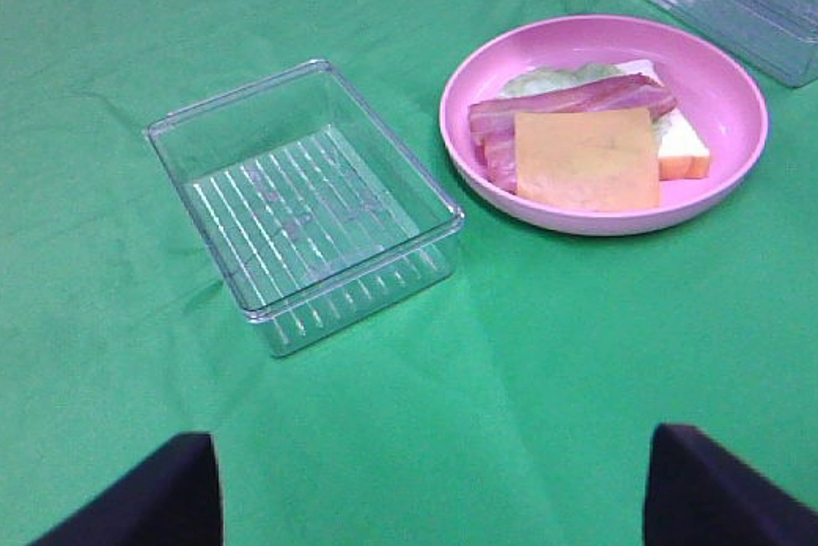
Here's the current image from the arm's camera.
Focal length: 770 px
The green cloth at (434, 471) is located 27.4 centimeters from the end effector's fingertips.
